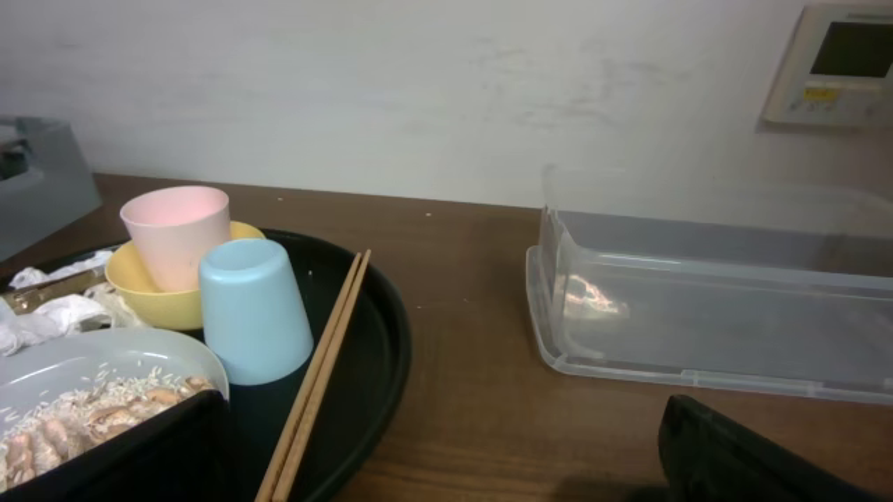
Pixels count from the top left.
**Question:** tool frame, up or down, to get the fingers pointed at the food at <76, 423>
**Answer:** Down.

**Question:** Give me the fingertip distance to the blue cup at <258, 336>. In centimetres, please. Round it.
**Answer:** Roughly 24 cm.

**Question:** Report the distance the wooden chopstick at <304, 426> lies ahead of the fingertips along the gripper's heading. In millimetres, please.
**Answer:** Roughly 136 mm.

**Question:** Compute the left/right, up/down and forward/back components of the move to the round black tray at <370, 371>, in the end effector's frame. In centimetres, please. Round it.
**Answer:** Left: 5 cm, down: 15 cm, forward: 20 cm.

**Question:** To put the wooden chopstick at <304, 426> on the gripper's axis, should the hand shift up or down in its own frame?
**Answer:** Down.

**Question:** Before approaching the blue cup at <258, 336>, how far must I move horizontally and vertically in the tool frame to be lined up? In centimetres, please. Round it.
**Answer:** Left: 12 cm, down: 11 cm.

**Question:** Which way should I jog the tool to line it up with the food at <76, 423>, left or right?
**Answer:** Left.

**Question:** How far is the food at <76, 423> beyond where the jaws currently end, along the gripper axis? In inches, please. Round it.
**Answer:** Roughly 5 in.

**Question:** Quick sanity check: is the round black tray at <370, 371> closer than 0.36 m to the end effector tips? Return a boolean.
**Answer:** True

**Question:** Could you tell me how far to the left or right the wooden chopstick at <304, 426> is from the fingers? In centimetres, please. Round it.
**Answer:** Left: 9 cm.

